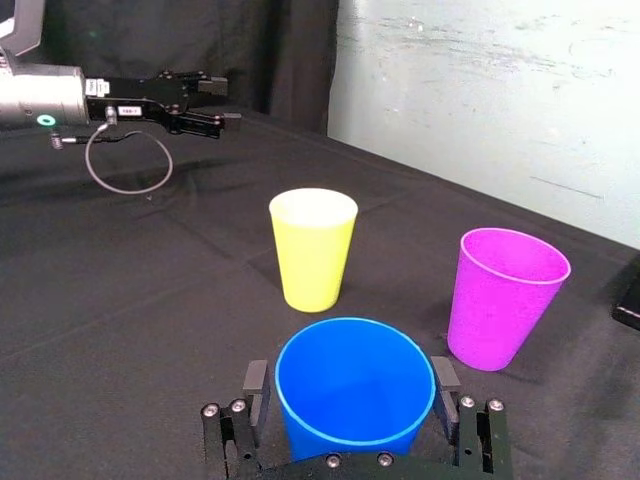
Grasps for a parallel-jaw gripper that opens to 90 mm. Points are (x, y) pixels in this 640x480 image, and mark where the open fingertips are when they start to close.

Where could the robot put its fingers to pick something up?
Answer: [[437, 269], [572, 314]]

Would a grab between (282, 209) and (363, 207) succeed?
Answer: No

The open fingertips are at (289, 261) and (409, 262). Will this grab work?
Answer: No

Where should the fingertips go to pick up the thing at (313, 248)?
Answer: [[256, 239], [367, 242]]

